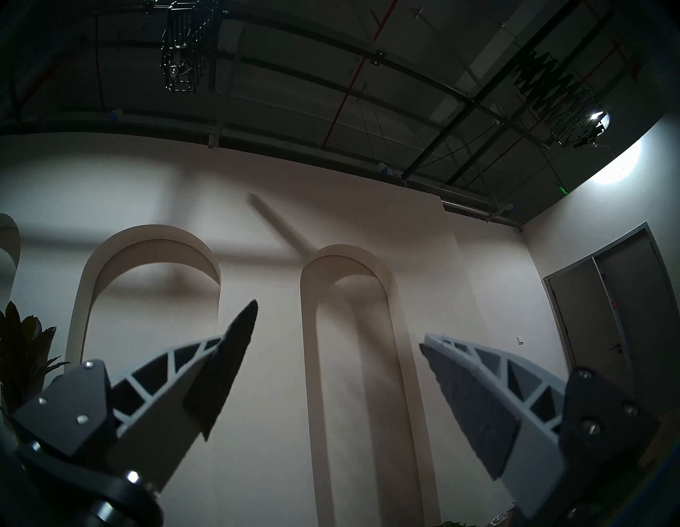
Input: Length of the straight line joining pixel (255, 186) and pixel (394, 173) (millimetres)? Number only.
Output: 1414
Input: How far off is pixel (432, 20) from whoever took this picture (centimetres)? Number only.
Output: 264.2
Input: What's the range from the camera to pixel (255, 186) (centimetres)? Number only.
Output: 193.8
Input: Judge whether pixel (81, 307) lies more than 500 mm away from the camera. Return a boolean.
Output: True
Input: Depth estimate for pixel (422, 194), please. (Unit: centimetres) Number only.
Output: 272.5
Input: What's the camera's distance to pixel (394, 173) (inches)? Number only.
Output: 101.8
